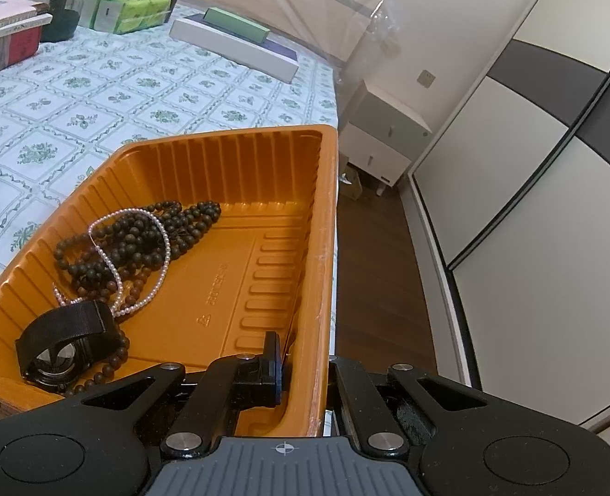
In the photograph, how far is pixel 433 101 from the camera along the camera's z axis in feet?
5.874

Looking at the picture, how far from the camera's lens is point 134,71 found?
1.669 feet

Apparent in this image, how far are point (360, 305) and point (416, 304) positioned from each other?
1.024 feet

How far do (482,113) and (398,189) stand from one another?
0.715m

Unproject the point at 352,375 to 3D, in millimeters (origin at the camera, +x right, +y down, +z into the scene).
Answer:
(13, 34, 88)

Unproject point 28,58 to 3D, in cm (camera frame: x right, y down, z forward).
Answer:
(-49.0, -35.2, 39.9)

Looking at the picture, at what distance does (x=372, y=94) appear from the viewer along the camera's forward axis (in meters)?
1.516

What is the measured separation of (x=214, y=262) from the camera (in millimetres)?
246

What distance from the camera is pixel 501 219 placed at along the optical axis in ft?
3.911

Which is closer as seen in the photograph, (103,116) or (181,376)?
(181,376)

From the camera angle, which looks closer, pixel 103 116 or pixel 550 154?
pixel 103 116

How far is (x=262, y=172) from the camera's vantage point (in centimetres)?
29.3

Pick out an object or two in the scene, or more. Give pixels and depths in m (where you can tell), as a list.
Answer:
- dark jar [59, 0]
- black-strapped watch [64, 346]: 0.152 m
- bedside cabinet [382, 134]: 1.623 m
- orange tray [329, 217]: 0.172 m
- pearl string [165, 259]

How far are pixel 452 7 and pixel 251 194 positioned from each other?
1.873m

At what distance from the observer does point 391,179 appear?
1765mm

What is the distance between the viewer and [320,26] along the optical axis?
148.8 centimetres

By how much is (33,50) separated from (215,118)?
40.5cm
